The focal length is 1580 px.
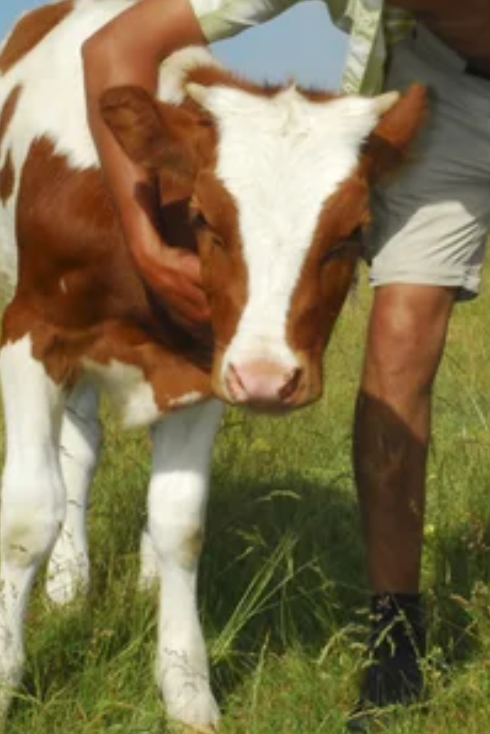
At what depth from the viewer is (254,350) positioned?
10.6 feet

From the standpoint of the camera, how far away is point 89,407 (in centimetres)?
556

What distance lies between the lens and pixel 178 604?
4253 millimetres

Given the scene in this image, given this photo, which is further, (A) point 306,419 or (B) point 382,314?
(A) point 306,419

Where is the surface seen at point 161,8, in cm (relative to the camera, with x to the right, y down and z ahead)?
(-21, -87, 383)

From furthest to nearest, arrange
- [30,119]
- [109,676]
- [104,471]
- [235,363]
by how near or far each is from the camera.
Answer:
1. [104,471]
2. [30,119]
3. [109,676]
4. [235,363]

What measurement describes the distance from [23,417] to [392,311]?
40.8 inches

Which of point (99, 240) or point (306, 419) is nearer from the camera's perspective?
point (99, 240)

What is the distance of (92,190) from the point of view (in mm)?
4364

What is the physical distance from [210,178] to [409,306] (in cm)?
93

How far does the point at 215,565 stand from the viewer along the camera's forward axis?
513 centimetres

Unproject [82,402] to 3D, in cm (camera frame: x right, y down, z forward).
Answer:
(-56, 12, 554)

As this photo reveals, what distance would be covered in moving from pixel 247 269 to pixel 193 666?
1202mm

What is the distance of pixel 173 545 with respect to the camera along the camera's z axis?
4321 mm

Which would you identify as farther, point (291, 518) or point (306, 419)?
point (306, 419)

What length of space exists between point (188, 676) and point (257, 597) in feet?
1.26

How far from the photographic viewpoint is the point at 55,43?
533cm

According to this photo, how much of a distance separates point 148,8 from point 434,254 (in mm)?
1043

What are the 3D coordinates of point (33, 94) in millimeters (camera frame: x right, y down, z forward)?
(-687, -882, 5123)

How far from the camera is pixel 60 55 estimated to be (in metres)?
5.17

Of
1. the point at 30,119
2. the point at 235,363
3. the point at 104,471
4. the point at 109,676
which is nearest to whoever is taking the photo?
the point at 235,363

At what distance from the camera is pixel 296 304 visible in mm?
3347

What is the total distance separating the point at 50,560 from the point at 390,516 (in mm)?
1399
